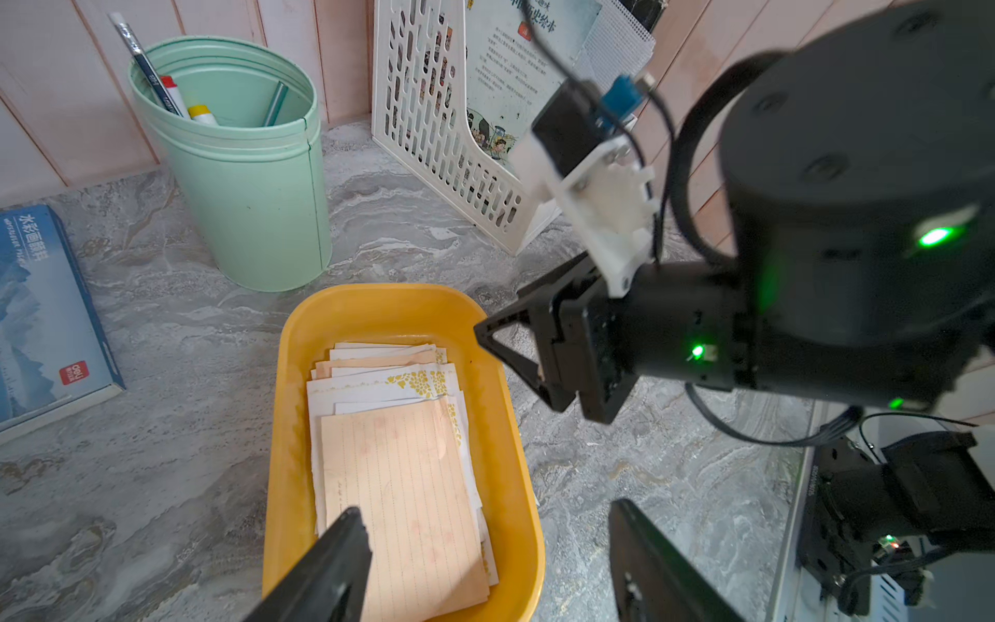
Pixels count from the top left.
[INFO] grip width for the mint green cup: 4 inches
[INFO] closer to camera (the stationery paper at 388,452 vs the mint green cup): The mint green cup
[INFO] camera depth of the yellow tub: 12 inches
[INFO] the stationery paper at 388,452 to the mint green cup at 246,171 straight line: 8 inches
